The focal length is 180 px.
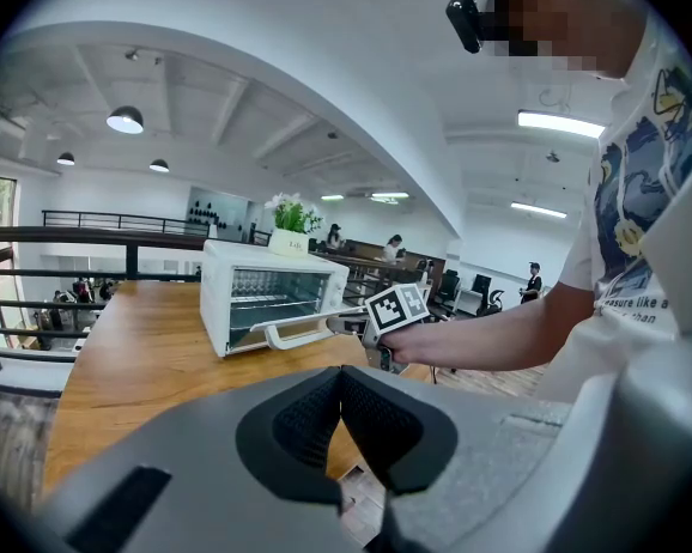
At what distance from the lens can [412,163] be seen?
2.216 m

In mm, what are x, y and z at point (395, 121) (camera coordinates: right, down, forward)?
(617, -1891, 1749)

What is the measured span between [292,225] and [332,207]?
20.050 feet

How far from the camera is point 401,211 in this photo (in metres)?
5.688

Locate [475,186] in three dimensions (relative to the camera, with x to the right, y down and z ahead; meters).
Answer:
(3.680, -2.531, 4.138)

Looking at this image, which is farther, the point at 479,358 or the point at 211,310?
the point at 211,310

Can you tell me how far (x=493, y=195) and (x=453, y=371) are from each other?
5.093 m

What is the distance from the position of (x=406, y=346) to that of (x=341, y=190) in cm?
625.2

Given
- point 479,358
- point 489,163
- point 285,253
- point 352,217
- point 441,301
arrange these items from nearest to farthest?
point 479,358 → point 285,253 → point 489,163 → point 441,301 → point 352,217

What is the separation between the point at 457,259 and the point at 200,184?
766.3 centimetres

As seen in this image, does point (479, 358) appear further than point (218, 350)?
No

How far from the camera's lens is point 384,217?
587.3cm

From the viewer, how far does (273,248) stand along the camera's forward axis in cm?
53.2

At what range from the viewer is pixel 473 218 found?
15.739ft

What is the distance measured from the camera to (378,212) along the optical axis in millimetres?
5920

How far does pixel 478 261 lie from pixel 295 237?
19.270 feet

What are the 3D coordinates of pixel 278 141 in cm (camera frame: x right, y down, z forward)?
(-167.5, -335.7, 368.6)

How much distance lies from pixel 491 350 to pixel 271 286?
739mm

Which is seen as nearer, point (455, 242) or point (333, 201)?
point (455, 242)

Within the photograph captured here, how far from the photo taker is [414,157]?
2.222 m

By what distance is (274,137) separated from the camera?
3531 millimetres

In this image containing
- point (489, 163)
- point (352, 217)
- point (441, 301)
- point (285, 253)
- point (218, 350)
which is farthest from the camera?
point (352, 217)

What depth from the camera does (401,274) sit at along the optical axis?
3007 mm
